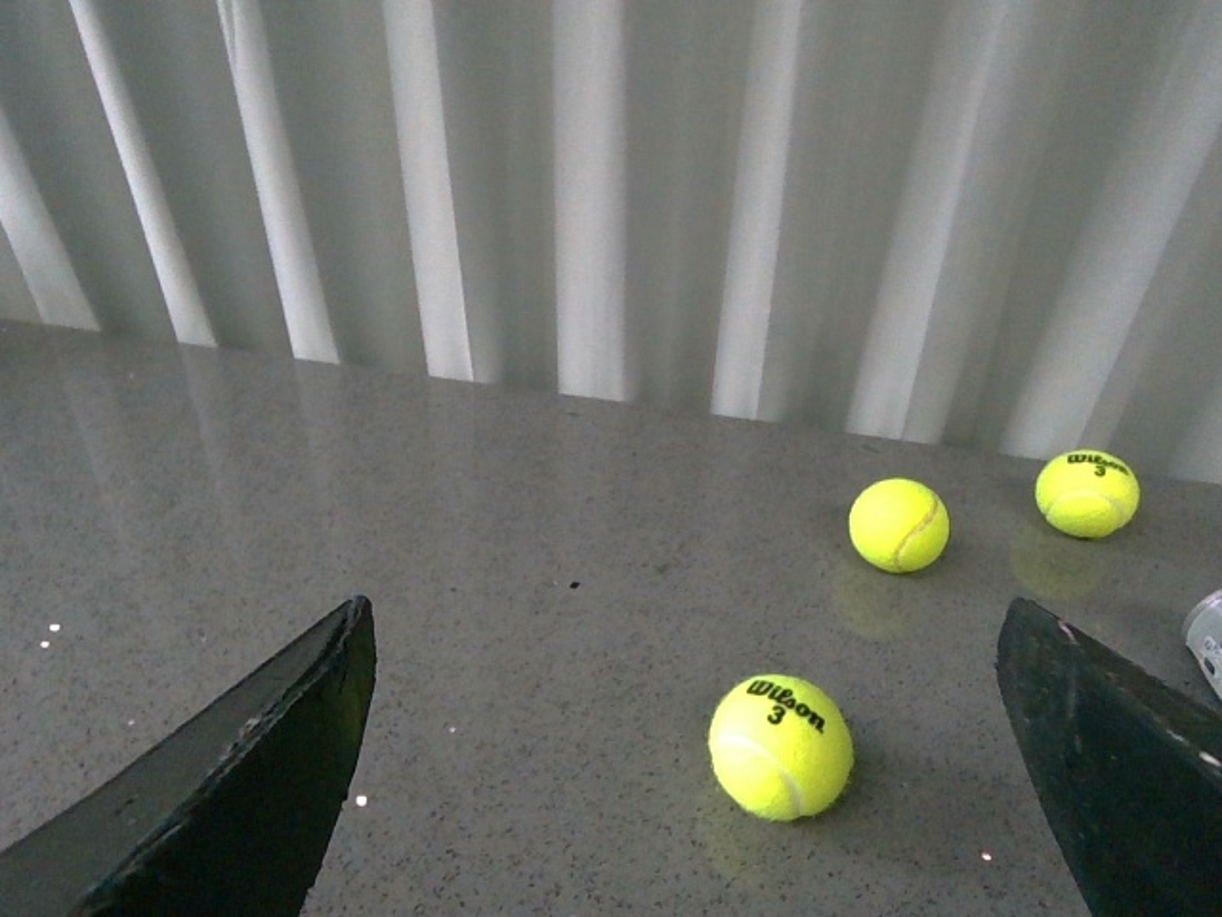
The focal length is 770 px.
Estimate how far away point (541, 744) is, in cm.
41.2
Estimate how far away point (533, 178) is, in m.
0.676
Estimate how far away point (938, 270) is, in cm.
63.3
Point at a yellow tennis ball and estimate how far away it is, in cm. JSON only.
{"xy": [1089, 495], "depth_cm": 57.9}
